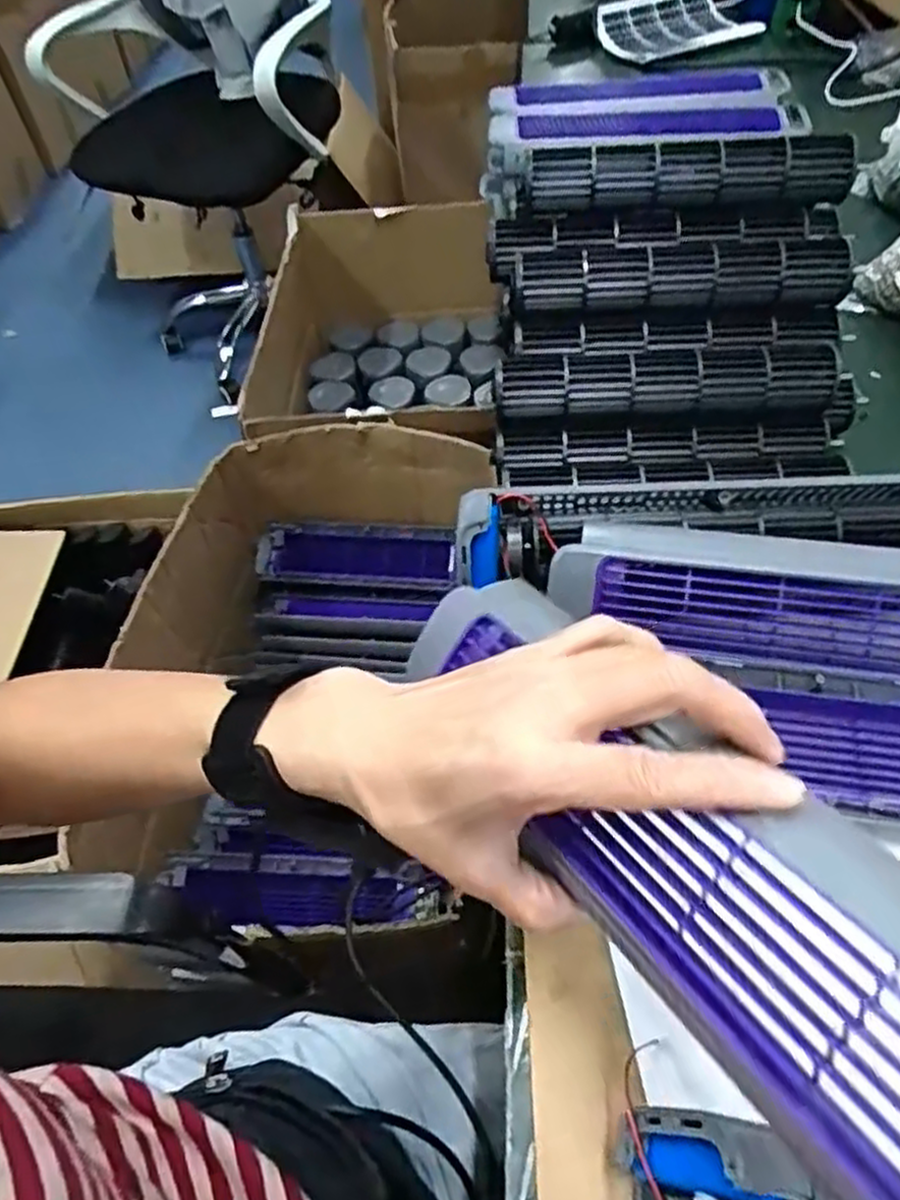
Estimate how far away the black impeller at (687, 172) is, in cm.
54.0
